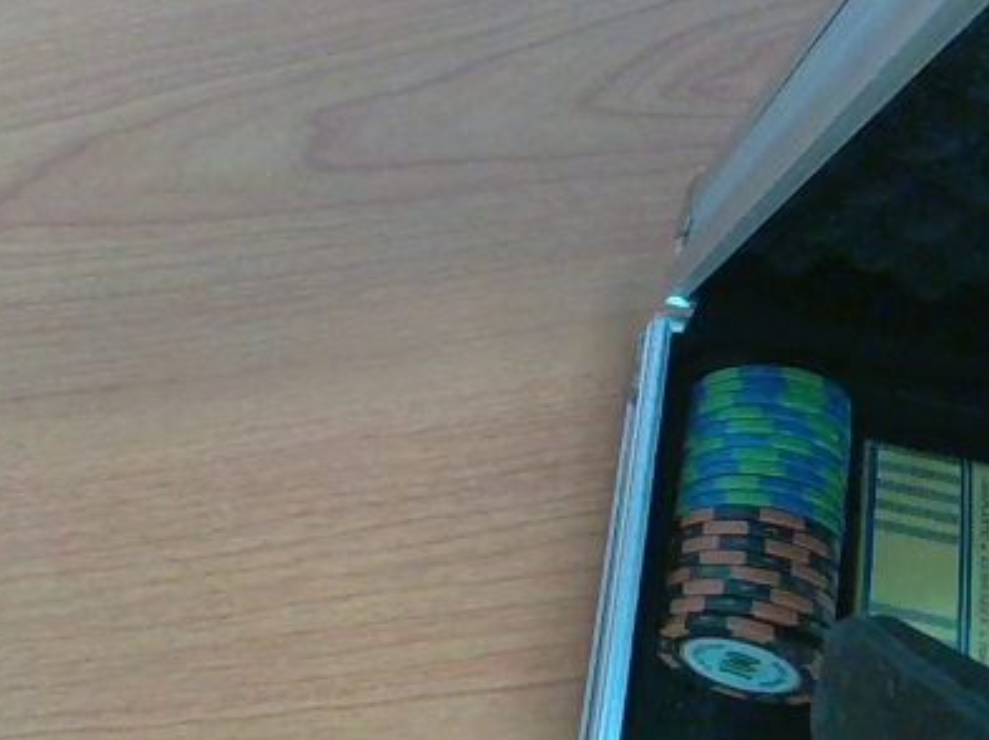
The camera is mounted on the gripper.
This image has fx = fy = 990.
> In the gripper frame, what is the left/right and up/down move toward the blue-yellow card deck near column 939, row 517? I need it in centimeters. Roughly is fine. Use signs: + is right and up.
14, -7
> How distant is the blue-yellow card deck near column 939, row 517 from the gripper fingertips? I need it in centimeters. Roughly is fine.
21
